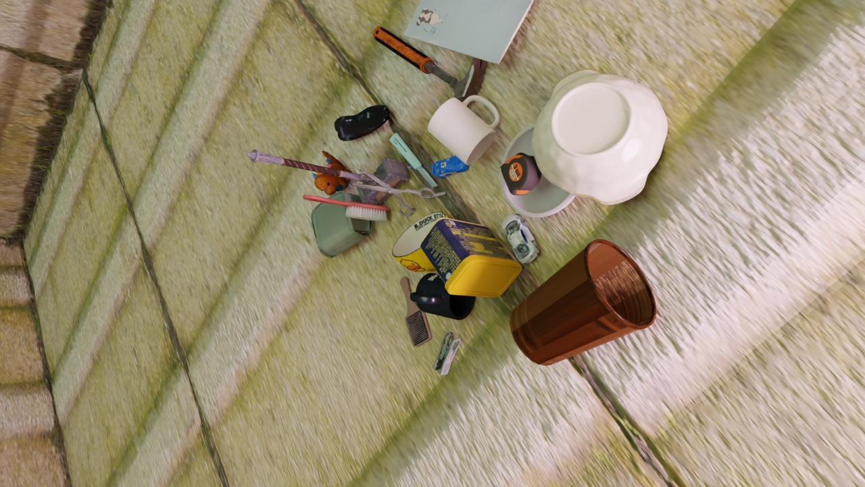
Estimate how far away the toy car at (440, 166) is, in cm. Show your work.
Edges: (412, 168), (469, 166)
Real size parallel to the image plane ≈ 10.1 cm
Size in the image = √((469 − 412)² + (168 − 166)²) = 57 px
Focal length ≈ 620 px
Depth = focal length × real size ÷ size in the image = 620 × 10.1 ÷ 57 = 109.9 cm
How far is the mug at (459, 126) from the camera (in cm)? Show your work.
Edges: (443, 102), (490, 145)
Real size parallel to the image plane ≈ 10.7 cm
Size in the image = √((490 − 443)² + (145 − 102)²) = 64 px
Depth = focal length × real size ÷ size in the image = 620 × 10.7 ÷ 64 = 103.7 cm
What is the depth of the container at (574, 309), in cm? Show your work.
Edges: (510, 328), (645, 276)
Real size parallel to the image plane ≈ 20.4 cm
Size in the image = √((645 − 510)² + (328 − 276)²) = 145 px
Depth = focal length × real size ÷ size in the image = 620 × 20.4 ÷ 145 = 87.2 cm
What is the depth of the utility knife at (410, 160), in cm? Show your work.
Edges: (392, 135), (434, 187)
Real size parallel to the image plane ≈ 12.9 cm
Size in the image = √((434 − 392)² + (187 − 135)²) = 67 px
Depth = focal length × real size ÷ size in the image = 620 × 12.9 ÷ 67 = 119.4 cm
